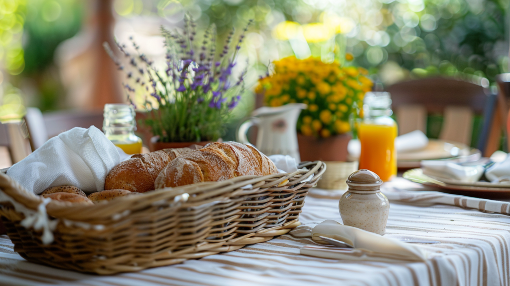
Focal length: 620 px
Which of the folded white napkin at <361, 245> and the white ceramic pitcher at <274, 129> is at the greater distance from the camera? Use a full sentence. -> In terms of distance to the camera, between the folded white napkin at <361, 245> and the white ceramic pitcher at <274, 129> the larger belongs to the white ceramic pitcher.
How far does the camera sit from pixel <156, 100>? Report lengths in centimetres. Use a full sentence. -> The z-distance from the camera to pixel <156, 100> is 114.7 centimeters.
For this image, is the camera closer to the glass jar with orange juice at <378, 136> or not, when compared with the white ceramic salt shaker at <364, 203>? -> No.
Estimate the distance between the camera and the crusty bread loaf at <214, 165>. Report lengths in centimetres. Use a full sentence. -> The z-distance from the camera to the crusty bread loaf at <214, 165> is 88.4 centimeters.
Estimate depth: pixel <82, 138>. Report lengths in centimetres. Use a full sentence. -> In this image, the depth of pixel <82, 138> is roughly 94.6 centimeters.
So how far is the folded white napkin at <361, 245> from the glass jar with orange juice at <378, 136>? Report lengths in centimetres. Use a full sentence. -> From the folded white napkin at <361, 245> to the glass jar with orange juice at <378, 136> it is 46.8 centimeters.
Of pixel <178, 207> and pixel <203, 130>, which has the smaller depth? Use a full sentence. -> Of pixel <203, 130> and pixel <178, 207>, the one nearer the lens is pixel <178, 207>.
